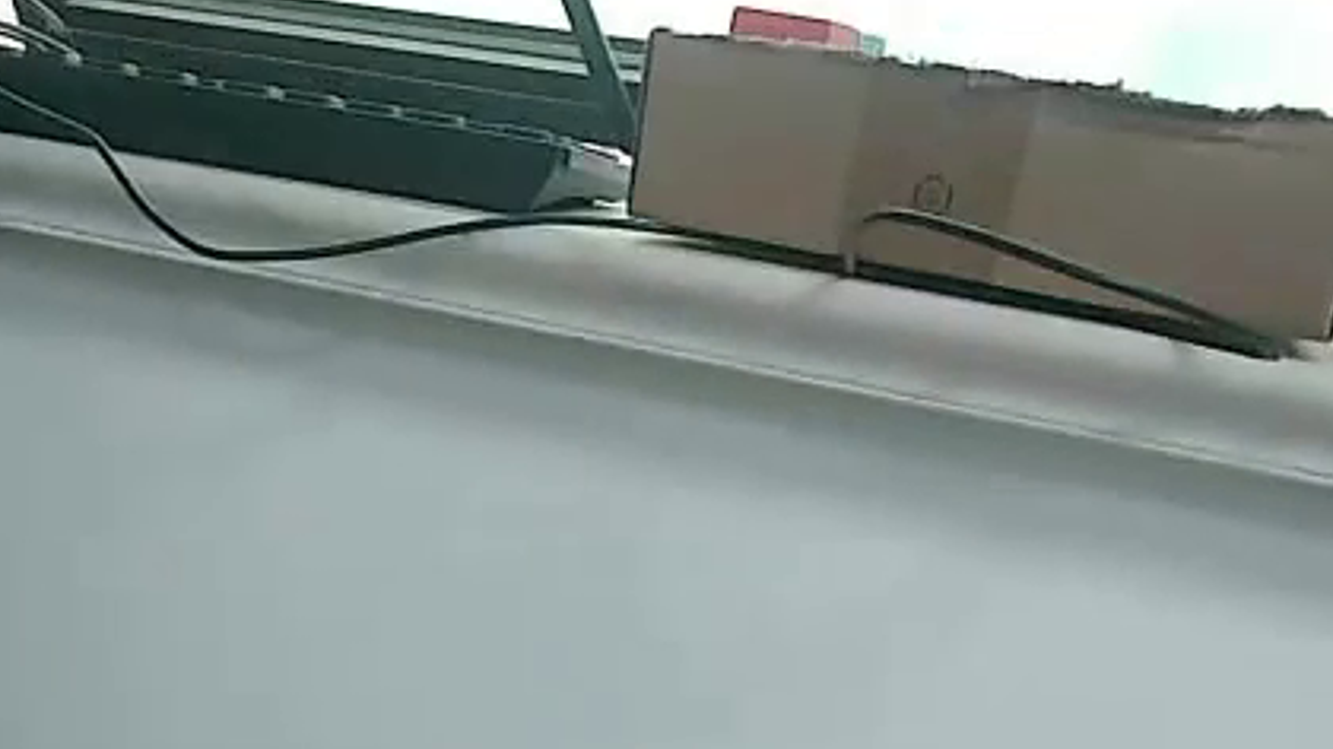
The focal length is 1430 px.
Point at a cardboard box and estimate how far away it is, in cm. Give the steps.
Position in the image: (1248, 214)
Edges: (1006, 289), (1033, 85)
Apparent span = sqrt((1033 - 1006)**2 + (289 - 85)**2) = 206 px
Real span ~ 4.7 cm
Distance from the camera = focal length * real span / apparent span = 1430 * 4.7 / 206 = 32.6 cm
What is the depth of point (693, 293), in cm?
37.2
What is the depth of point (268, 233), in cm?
40.8
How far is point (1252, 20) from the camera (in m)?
0.66
